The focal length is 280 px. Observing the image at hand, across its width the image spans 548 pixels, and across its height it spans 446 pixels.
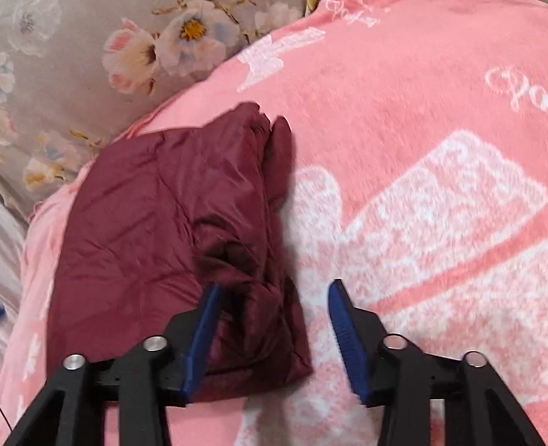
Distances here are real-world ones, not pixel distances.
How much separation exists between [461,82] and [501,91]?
0.043 metres

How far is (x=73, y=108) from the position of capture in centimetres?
62.4

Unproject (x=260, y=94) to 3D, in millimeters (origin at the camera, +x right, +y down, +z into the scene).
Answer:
(-22, -209, 428)

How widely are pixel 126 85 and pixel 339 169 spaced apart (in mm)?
697

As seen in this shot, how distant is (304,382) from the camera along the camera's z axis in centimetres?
13.2

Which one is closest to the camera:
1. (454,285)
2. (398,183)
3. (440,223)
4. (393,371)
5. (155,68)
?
(393,371)

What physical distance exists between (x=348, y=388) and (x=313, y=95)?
1.025 feet

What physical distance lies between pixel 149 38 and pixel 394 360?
30.47 inches

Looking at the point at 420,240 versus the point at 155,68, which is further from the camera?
the point at 155,68

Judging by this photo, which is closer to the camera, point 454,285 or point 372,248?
point 454,285

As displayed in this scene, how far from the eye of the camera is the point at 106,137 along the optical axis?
0.750m

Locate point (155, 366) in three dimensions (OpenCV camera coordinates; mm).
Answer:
(-32, 40, 66)

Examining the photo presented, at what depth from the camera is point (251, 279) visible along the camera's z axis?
0.132m

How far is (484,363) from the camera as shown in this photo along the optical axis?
0.191 ft

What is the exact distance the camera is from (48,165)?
2.435 feet

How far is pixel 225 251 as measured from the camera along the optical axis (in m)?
0.142

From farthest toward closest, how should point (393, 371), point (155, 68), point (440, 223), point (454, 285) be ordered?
point (155, 68)
point (440, 223)
point (454, 285)
point (393, 371)

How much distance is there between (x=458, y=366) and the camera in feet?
0.212

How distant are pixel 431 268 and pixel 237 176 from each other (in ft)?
0.412

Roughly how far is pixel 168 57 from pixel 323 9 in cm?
41.5

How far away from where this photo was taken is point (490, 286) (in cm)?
10.4

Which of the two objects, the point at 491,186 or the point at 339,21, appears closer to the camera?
the point at 491,186

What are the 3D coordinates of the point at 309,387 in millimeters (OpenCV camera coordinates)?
(18, 85, 128)
